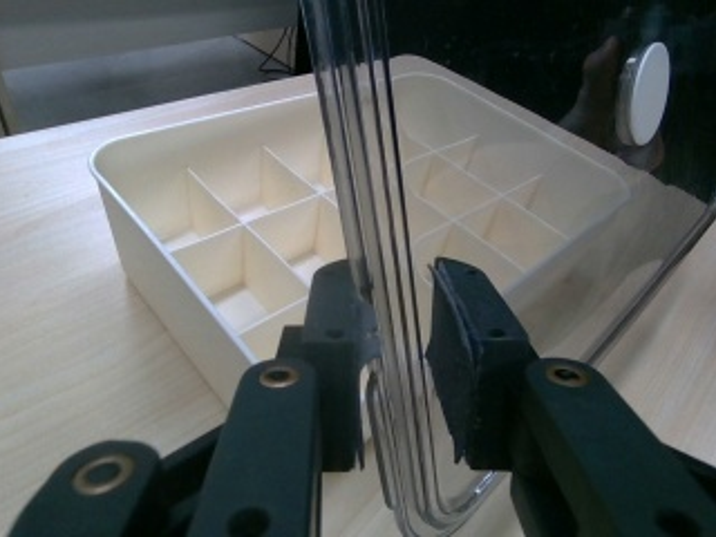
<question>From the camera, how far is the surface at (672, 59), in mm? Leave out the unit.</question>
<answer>242</answer>
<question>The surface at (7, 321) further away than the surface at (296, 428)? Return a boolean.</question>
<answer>True</answer>
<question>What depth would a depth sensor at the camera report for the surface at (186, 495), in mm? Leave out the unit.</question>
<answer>65</answer>
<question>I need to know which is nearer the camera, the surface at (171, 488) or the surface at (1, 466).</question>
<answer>surface at (171, 488)</answer>
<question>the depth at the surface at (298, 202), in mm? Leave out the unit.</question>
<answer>294</answer>
